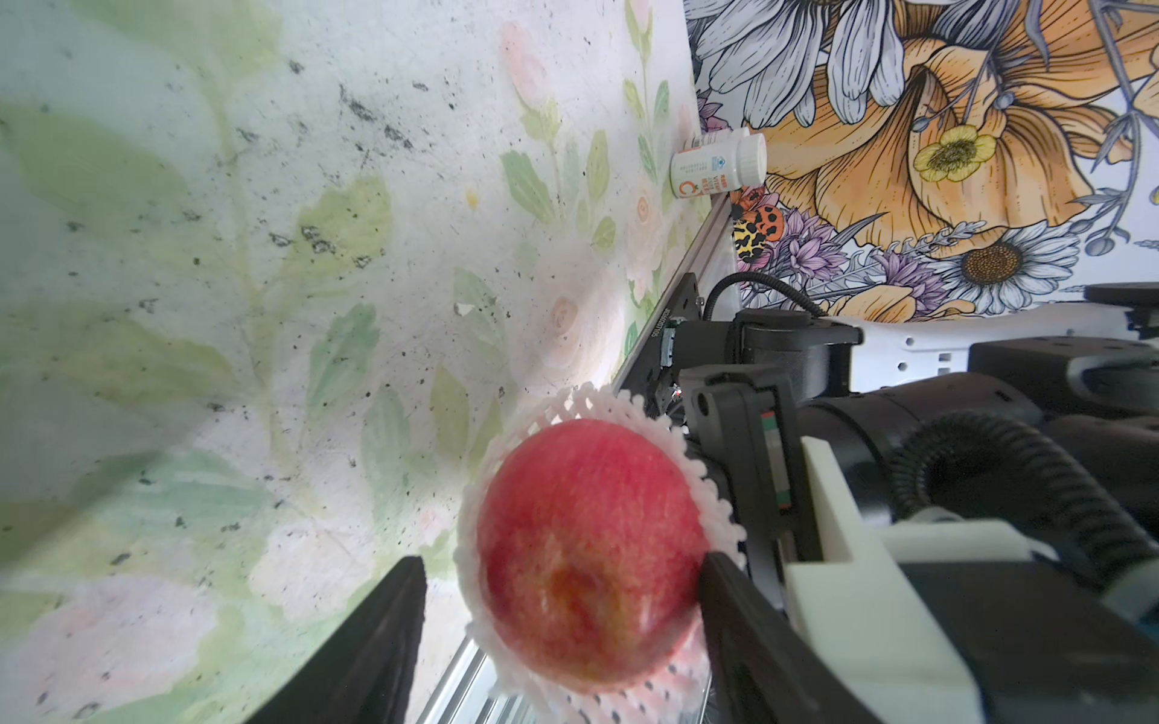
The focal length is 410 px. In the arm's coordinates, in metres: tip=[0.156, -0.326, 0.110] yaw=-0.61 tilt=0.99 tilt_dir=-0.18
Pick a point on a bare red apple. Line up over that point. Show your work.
Bare red apple: pixel (593, 546)
Where the gripper would land: (567, 580)
Offset right in the picture ~ -0.005 m (measured parallel to the ground, though from here the point appears right of the landing spot)
Offset up in the picture ~ 0.015 m
Picture right, in the arm's axes = (cos(yaw), sin(yaw)) = (cos(-0.61), sin(-0.61)) = (0.820, -0.573)
Picture up, in the arm's axes = (-sin(yaw), cos(yaw)) = (0.573, 0.820)
Move = offset right * picture right + offset up * picture up = -0.005 * (0.820, -0.573) + 0.015 * (0.573, 0.820) = (0.004, 0.015) m
Goal = tip + move = (0.156, -0.326) + (0.004, 0.015) = (0.160, -0.311) m
Distance to move = sqrt(0.004**2 + 0.015**2) = 0.016 m
Lined up to begin with (within 0.02 m)? 0.016 < 0.02, so yes
